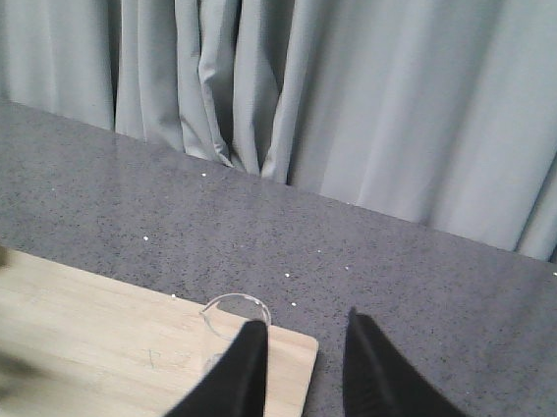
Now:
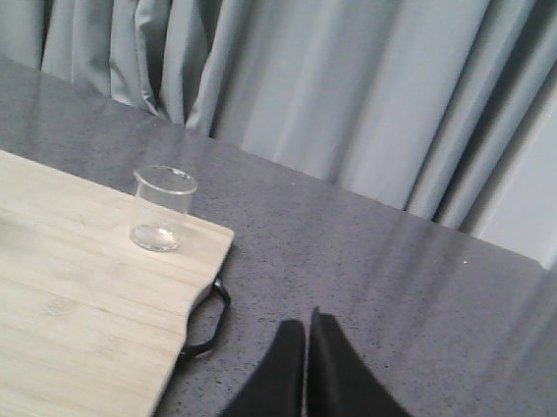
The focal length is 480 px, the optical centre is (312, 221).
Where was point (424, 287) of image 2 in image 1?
[554, 381]
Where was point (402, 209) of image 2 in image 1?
[512, 250]
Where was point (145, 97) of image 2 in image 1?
[218, 150]
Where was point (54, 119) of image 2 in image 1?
[128, 198]
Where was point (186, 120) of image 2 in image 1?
[261, 168]
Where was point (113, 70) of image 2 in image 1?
[184, 124]
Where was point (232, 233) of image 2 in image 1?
[316, 343]
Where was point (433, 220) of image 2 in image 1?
[551, 260]
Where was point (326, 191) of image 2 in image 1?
[420, 239]
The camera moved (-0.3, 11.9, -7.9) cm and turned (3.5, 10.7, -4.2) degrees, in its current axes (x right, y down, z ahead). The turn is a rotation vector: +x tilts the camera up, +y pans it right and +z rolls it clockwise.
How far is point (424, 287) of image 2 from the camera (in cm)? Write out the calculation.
Same point in image 1: (554, 381)
Lens distortion: small
Corrected for the turn = (554, 381) rotated by (-3.5, -10.7, 4.2) degrees = (442, 415)
Disparity in y = 415 - 287 = 128 px
Pixels from centre = 415 - 221 = 194 px
Depth = (focal length * move down - pixels from centre * move ahead) / disparity = (480 * 11.9 - 194 * (-7.9)) / 128 = (5712 - (-1532.6)) / 128 = 7244.6 / 128 = 56.6 cm
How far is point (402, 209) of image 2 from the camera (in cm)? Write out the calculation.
Same point in image 1: (512, 250)
Lens distortion: small
Corrected for the turn = (512, 250) rotated by (-3.5, -10.7, 4.2) degrees = (411, 288)
Disparity in y = 288 - 209 = 79 px
Pixels from centre = 288 - 221 = 67 px
Depth = (focal length * move down - pixels from centre * move ahead) / disparity = (480 * 11.9 - 67 * (-7.9)) / 79 = (5712 - (-529.3)) / 79 = 6241.3 / 79 = 79.0 cm
